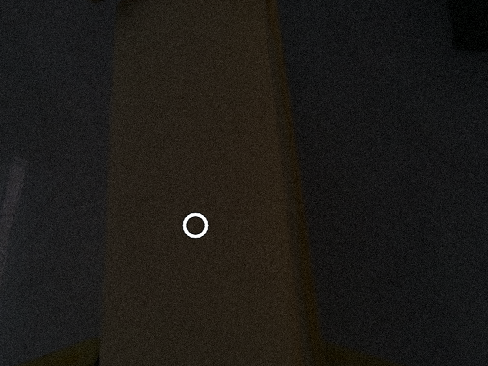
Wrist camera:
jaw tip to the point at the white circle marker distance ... 1.4 inches.
